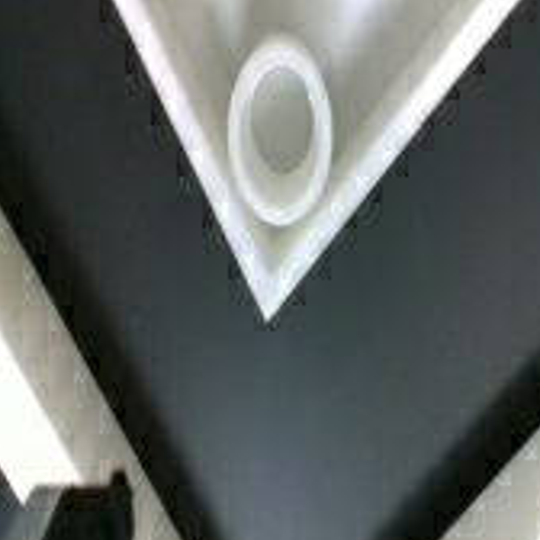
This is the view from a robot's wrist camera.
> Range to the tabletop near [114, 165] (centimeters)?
19 cm
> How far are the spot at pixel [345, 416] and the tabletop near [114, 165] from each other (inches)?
4 in
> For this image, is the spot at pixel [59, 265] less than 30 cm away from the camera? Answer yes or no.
yes
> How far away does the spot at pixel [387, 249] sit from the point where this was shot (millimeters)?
190 mm
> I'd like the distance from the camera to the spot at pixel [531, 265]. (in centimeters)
19 cm
